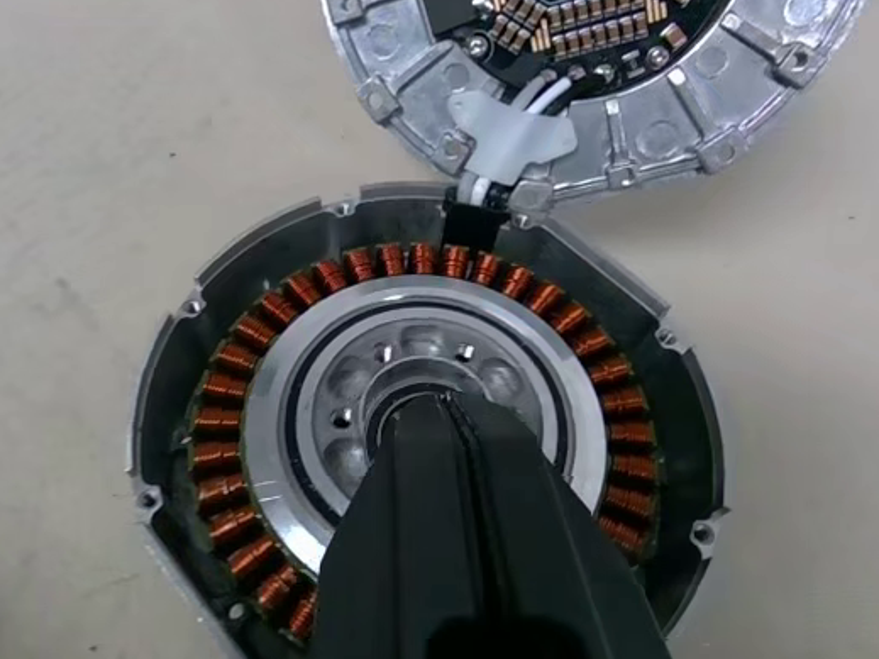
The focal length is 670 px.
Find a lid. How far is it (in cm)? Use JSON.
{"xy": [681, 39], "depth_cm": 12.0}
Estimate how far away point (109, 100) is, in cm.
17.6
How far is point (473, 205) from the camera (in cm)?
13.1
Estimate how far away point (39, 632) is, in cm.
11.7
